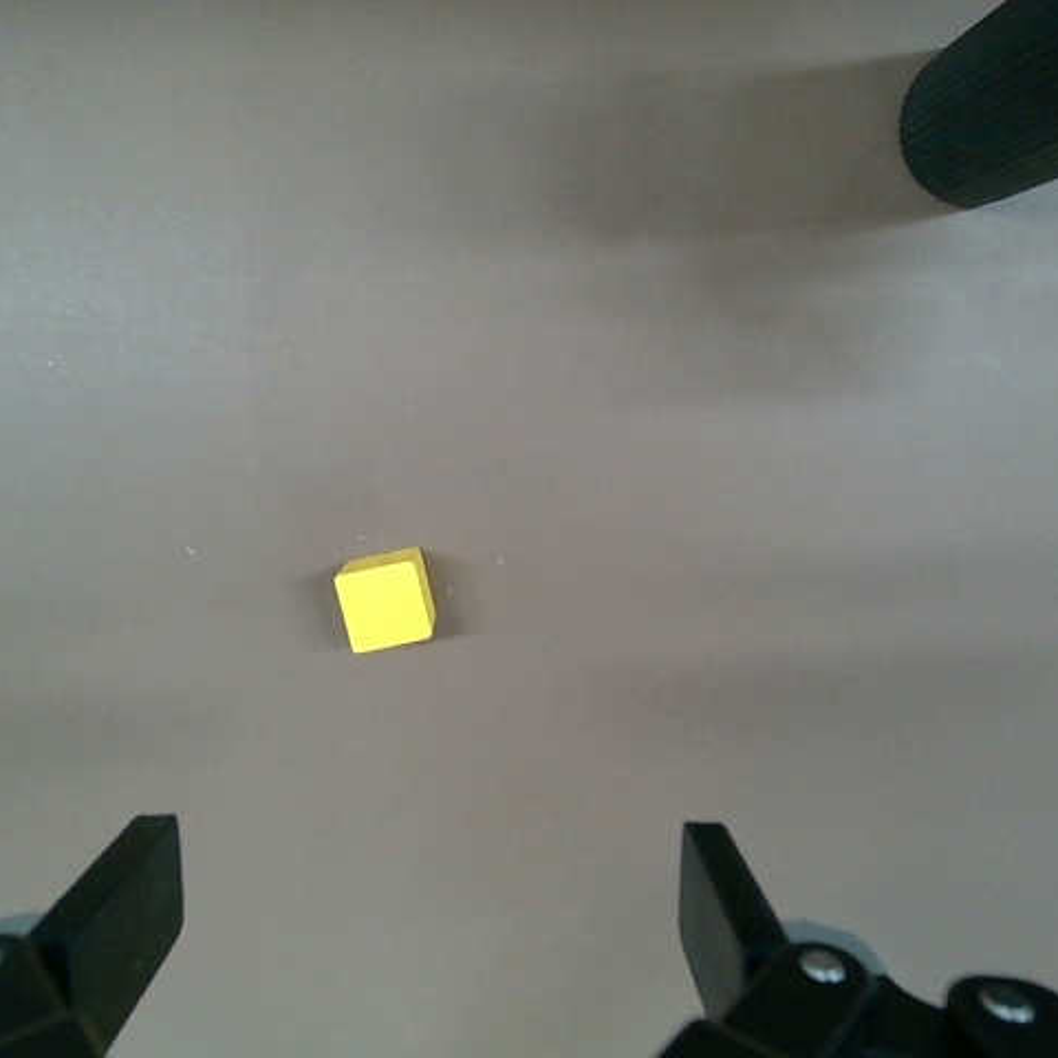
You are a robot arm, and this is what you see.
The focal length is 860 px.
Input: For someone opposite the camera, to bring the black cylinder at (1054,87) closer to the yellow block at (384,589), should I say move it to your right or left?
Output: Right
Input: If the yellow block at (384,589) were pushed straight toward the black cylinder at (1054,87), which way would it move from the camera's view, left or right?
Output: Right
